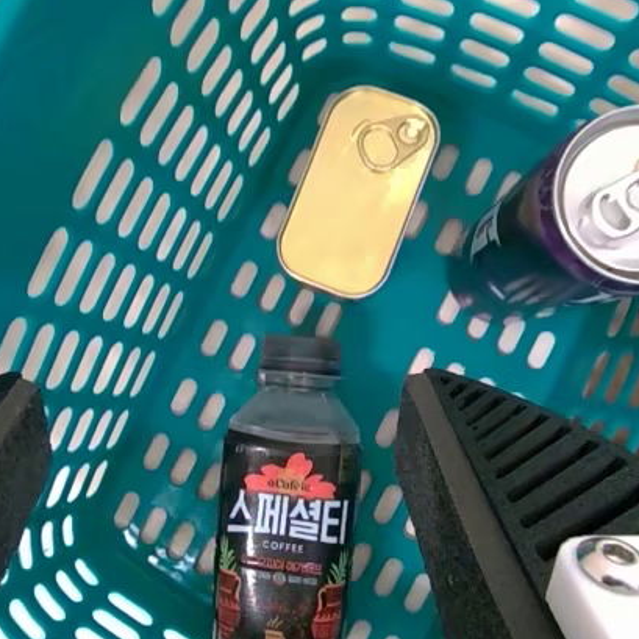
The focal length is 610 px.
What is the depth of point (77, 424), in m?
0.28
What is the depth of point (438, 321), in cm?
33.5
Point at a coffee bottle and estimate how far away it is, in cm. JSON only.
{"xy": [286, 555], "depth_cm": 26.6}
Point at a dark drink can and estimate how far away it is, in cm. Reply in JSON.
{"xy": [610, 221], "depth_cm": 18.4}
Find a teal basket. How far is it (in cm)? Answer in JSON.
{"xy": [78, 86], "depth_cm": 17.9}
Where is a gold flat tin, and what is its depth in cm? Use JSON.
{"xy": [358, 192], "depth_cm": 29.4}
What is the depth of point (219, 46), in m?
0.24
